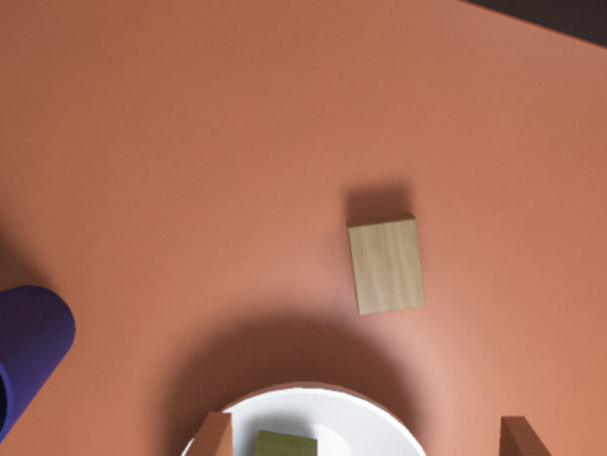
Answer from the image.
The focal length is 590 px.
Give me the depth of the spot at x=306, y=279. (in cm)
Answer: 41 centimeters
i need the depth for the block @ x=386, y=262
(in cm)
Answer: 38 centimeters
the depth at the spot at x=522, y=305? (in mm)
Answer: 410 millimeters
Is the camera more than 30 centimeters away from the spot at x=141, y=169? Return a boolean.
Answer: true
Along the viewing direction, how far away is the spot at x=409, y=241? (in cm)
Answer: 38 centimeters
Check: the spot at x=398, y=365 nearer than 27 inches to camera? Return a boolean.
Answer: true
